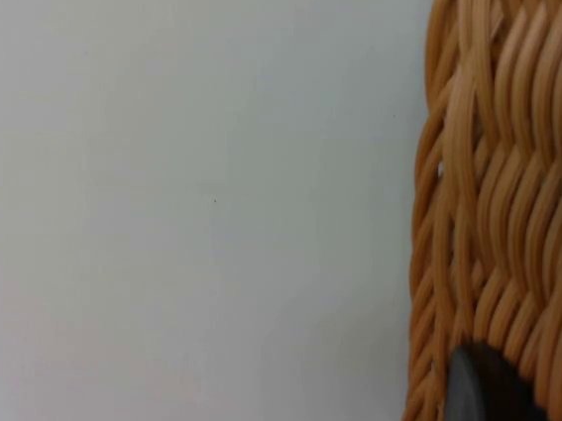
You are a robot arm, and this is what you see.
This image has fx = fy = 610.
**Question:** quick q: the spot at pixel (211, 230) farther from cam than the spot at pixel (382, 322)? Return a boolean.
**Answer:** false

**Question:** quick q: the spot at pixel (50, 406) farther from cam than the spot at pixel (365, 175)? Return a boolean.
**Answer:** false

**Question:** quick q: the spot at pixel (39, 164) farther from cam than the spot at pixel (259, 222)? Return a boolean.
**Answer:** false

